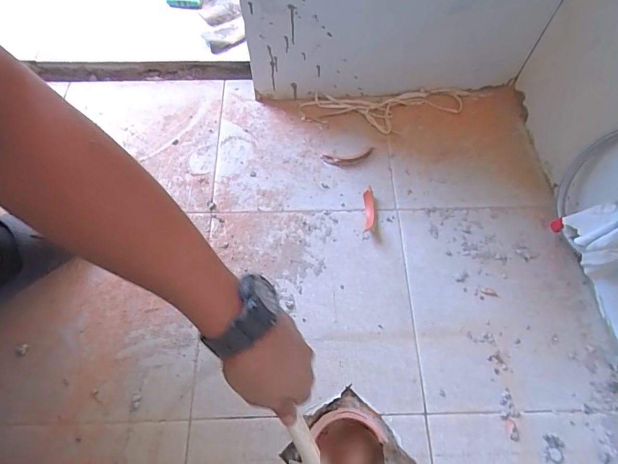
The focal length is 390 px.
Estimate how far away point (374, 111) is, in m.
0.693
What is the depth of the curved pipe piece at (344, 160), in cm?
65.6
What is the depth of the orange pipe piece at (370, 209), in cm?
60.3
